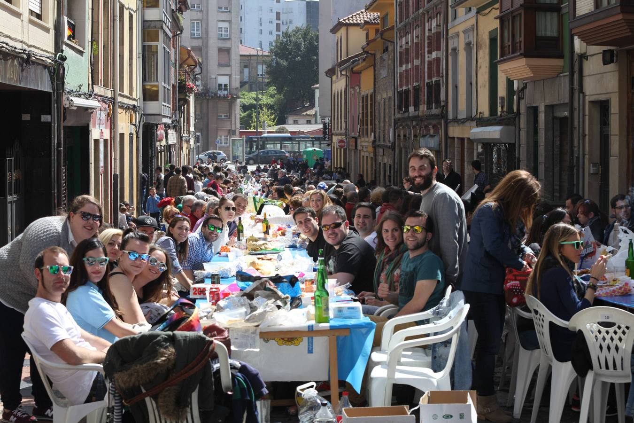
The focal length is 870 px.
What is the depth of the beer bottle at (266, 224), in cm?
1346.5
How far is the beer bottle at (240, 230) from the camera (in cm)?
1235.9
